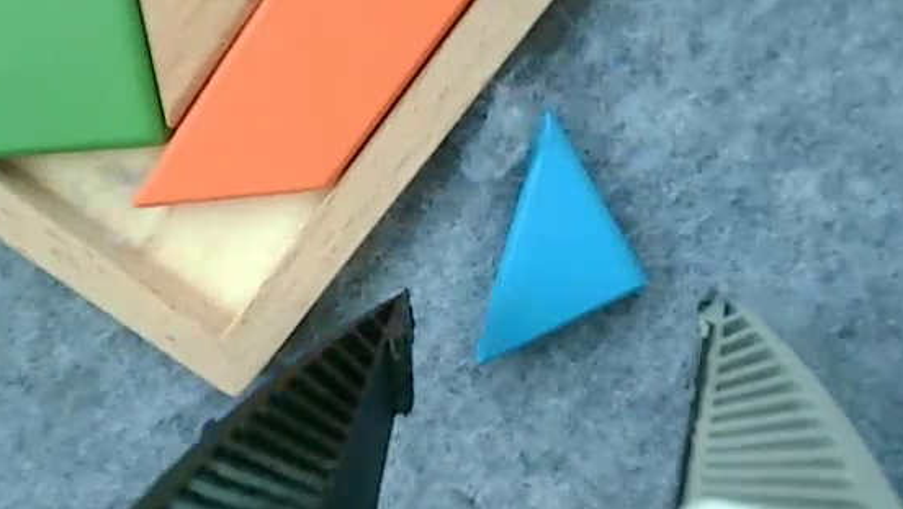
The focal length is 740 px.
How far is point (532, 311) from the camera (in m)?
0.13
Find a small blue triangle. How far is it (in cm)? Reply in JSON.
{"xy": [558, 244], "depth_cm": 12.7}
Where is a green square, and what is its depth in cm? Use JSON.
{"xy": [36, 27], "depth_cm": 11.9}
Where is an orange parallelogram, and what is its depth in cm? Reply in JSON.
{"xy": [323, 63], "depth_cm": 11.8}
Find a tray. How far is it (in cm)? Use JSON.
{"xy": [77, 259], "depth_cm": 13.2}
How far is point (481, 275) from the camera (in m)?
0.14
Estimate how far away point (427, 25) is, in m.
0.12
